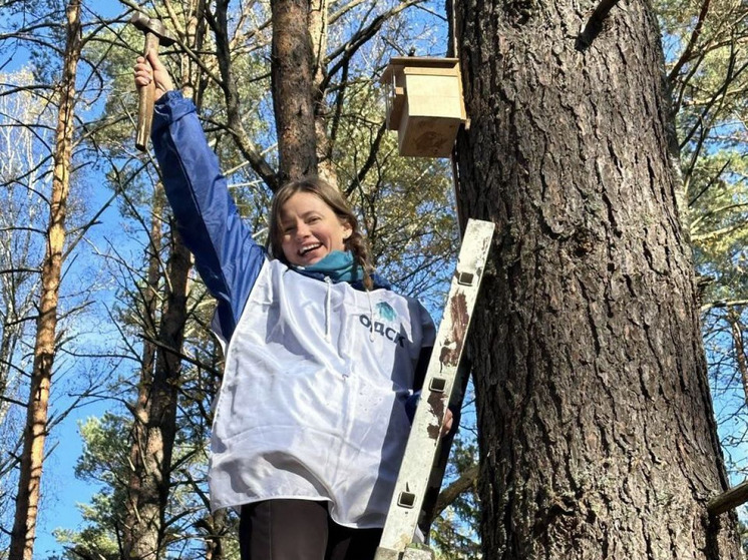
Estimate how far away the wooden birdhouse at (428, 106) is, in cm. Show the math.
Edges: (423, 57), (423, 157)
Real span ≈ 25.3 cm
Span in pixels = 157 − 57 = 100 px
Focal length ≈ 890 px
Distance = focal length × real span ÷ span in pixels = 890 × 25.3 ÷ 100 = 225.2 cm
